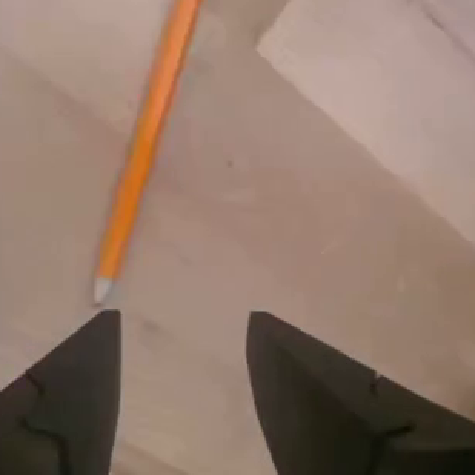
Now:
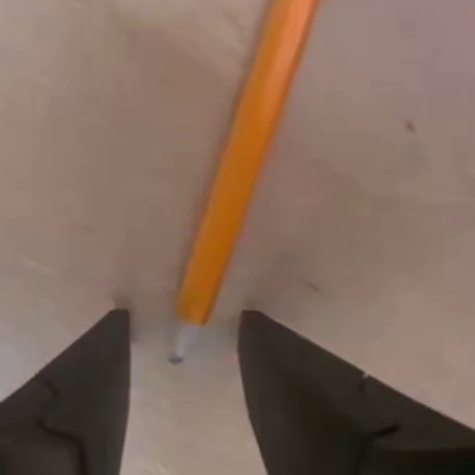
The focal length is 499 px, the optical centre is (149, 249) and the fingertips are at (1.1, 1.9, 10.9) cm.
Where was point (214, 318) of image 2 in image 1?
[122, 278]
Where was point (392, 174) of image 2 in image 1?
[222, 189]
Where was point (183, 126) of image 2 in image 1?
[99, 160]
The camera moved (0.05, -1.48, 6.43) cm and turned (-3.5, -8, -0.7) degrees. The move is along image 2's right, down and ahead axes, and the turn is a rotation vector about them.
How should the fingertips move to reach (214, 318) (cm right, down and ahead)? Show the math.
Match in image 1: (122, 278)
Lens distortion: small
Without the rotation = (122, 278) rotated by (3.5, 8, 0.7) degrees = (192, 248)
Shift in y = 248 - 318 = -70 px
Pixels from centre = 248 - 249 = -1 px
Depth = (focal length * move down - pixels from centre * move ahead) / shift = (499 * (-1.48) - (-1) * 6.43) / (-70) = (-738.52 - (-6.43)) / (-70) = -732.09 / (-70) = 10.5 cm
Right of the camera = (x - centre x) * depth / focal length = (214 - 149) * 10.5 / 499 = 1.4 cm
Down from the camera = (y - centre y) * depth / focal length = (318 - 249) * 10.5 / 499 = 1.5 cm
From the fingertips = (right, down, depth) - fingertips = (1.4, 1.5, 10.5) - (1.1, 1.9, 10.9) = (0.3, -0.4, -0.4) cm
Would closing now pinch that exact spot? yes
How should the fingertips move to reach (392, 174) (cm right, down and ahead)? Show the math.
Match in image 1: (222, 189)
Lens distortion: small
Without the rotation = (222, 189) rotated by (3.5, 8, 0.7) degrees = (297, 157)
Shift in x = 297 - 392 = -95 px
Pixels from centre = 297 - 149 = 148 px
Depth = (focal length * move right - pixels from centre * move ahead) / shift = (499 * 0.05 - 148 * 6.43) / (-95) = (24.95 - 951.64) / (-95) = -926.69 / (-95) = 9.8 cm
Right of the camera = (x - centre x) * depth / focal length = (392 - 149) * 9.8 / 499 = 4.8 cm
Down from the camera = (y - centre y) * depth / focal length = (174 - 249) * 9.8 / 499 = -1.5 cm
From the fingertips = (right, down, depth) - fingertips = (4.8, -1.5, 9.8) - (1.1, 1.9, 10.9) = (3.7, -3.4, -1.1) cm
Would closing now pinch that exact spot? no
